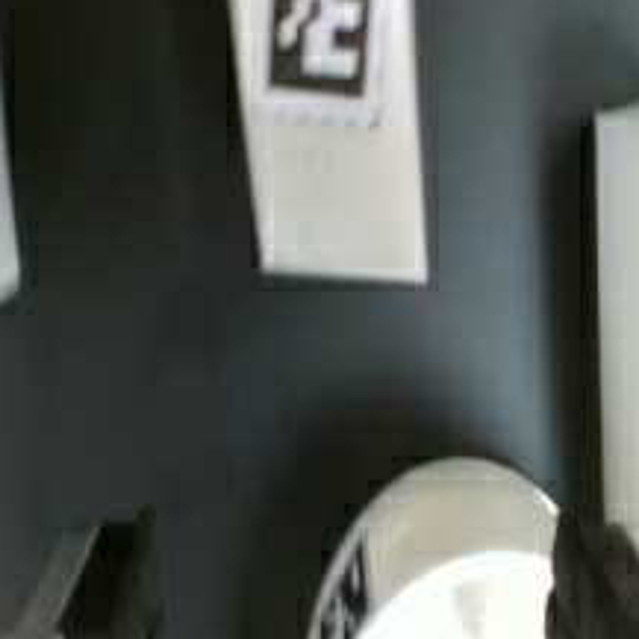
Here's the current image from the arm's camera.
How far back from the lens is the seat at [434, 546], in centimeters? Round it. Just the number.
12
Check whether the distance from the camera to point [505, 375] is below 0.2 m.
Yes.
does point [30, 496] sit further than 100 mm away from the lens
Yes.
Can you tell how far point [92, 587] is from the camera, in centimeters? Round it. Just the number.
7
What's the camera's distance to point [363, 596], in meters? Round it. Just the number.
0.12
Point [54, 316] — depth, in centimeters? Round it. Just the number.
14
